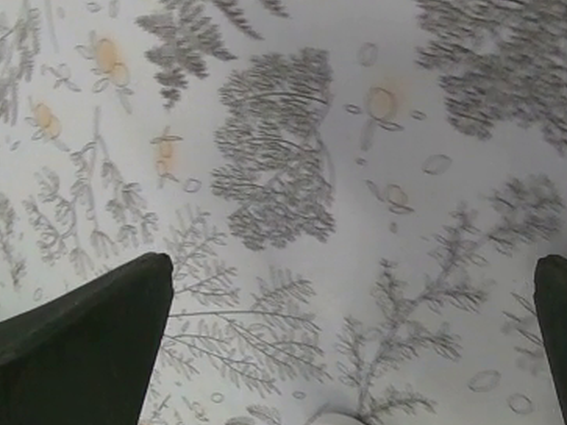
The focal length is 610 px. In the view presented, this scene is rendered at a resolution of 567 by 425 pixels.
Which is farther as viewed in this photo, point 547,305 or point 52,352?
point 547,305

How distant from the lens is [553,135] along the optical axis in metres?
0.135

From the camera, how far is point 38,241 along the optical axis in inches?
12.38

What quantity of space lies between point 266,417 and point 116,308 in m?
0.132

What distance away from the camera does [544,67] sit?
132 millimetres

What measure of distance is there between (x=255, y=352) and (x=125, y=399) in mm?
105

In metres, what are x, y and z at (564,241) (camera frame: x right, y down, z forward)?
(0.068, 0.007, 0.141)

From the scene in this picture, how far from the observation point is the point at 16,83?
0.285m

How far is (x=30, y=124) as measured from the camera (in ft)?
0.940

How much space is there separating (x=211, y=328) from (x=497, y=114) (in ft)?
0.479

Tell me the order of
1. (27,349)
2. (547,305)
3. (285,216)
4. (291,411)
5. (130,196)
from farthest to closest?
(130,196) → (291,411) → (285,216) → (547,305) → (27,349)

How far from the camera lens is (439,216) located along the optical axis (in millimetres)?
162

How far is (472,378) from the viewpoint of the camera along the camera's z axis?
0.560 ft

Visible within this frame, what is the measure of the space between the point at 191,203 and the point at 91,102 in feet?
0.206

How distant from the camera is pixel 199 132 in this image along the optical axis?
21.5cm

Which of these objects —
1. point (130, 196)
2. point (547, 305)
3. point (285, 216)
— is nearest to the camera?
point (547, 305)

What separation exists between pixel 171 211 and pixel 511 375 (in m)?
0.137

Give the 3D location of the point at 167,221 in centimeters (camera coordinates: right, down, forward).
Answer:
(-4.4, 0.3, 24.2)

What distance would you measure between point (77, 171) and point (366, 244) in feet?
0.483

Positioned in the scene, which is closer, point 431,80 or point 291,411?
point 431,80

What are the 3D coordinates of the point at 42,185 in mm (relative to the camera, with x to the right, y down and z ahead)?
(-110, -13, 295)

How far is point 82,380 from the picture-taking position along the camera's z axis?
110 millimetres

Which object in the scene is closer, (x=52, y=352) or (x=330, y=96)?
(x=52, y=352)
